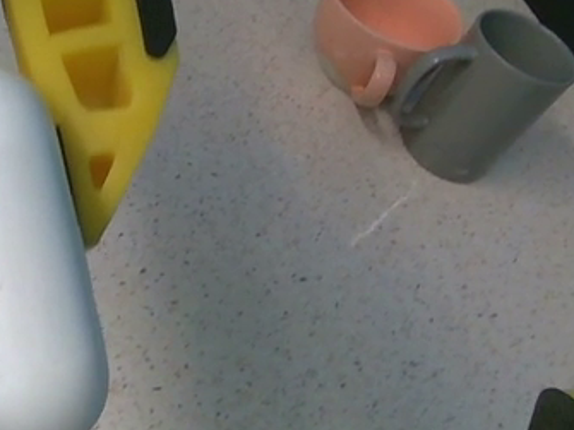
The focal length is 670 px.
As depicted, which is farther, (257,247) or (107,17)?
(257,247)

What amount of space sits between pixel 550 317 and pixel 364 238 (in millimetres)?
146

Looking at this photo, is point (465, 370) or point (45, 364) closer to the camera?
point (45, 364)

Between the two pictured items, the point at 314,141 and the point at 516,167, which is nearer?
the point at 314,141

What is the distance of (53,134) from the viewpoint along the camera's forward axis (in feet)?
0.323

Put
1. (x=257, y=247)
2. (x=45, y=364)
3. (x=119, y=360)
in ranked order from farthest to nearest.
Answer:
(x=257, y=247) > (x=119, y=360) > (x=45, y=364)

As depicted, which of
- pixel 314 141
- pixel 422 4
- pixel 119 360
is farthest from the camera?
pixel 422 4

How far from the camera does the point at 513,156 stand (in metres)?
0.607

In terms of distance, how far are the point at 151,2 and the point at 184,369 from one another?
0.970 feet

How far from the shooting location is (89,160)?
0.108 m

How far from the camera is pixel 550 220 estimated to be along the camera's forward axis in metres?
0.574

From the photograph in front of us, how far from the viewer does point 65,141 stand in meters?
0.105

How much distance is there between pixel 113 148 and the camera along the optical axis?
109mm

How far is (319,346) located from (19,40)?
1.113 ft

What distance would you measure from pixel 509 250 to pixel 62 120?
0.476 metres

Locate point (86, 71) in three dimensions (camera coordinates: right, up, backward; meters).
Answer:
(-0.034, 0.024, -0.108)

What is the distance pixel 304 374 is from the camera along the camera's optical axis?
0.403 m

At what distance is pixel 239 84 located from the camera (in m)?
0.532

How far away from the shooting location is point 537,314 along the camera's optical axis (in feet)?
1.655

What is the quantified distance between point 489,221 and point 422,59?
0.144 meters

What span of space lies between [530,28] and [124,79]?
1.561ft

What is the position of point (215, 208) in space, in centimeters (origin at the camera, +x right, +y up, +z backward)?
(-4.9, 0.5, -45.0)

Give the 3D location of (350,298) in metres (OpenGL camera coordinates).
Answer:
(0.040, -0.054, -0.448)
